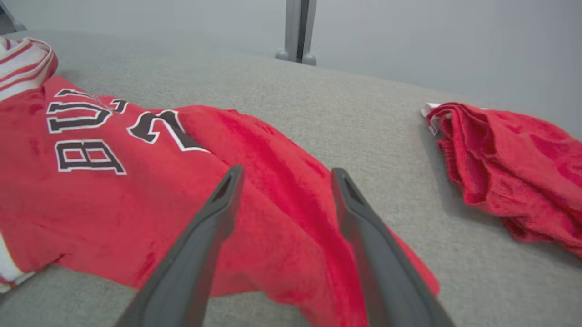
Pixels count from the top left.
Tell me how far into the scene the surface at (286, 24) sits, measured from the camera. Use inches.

22 inches

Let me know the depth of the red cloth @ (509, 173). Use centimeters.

16 centimeters

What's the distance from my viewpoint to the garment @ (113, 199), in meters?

0.16 meters

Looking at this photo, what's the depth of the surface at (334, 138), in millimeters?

225 millimeters

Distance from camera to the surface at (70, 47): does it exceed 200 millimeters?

yes

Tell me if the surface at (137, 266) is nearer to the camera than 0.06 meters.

no

